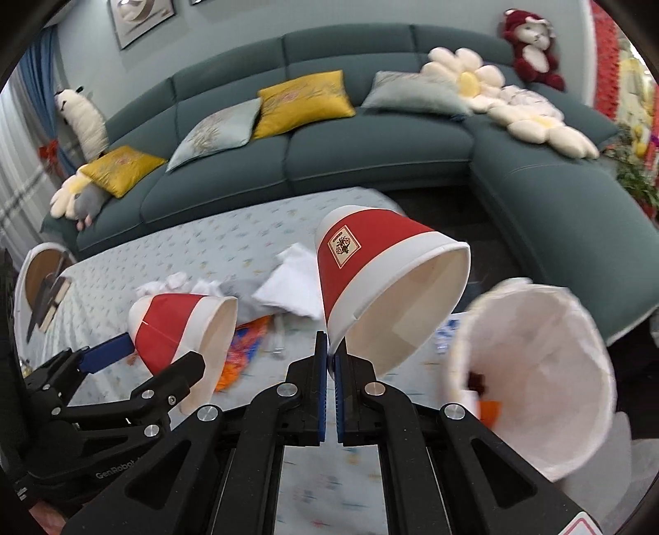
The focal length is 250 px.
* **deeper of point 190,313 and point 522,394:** Point 522,394.
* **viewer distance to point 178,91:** 103 centimetres.
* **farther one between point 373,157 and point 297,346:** Point 373,157.
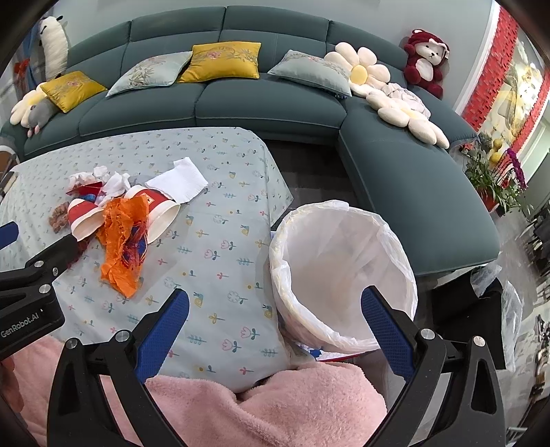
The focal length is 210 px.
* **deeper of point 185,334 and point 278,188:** Point 278,188.
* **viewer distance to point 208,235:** 33 centimetres.
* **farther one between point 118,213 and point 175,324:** Point 118,213.
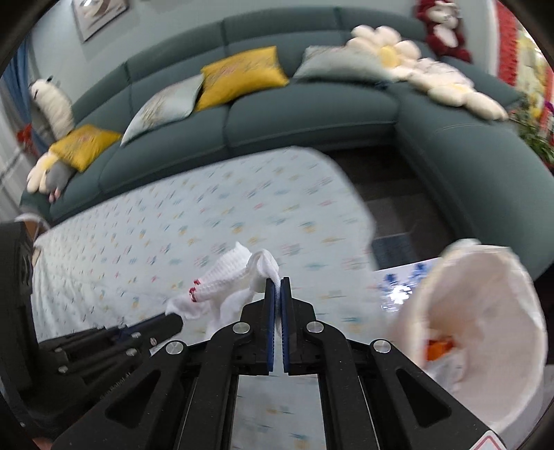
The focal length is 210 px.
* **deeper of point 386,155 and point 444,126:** Point 386,155.
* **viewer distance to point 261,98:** 75 centimetres.
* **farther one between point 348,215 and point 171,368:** Point 348,215.
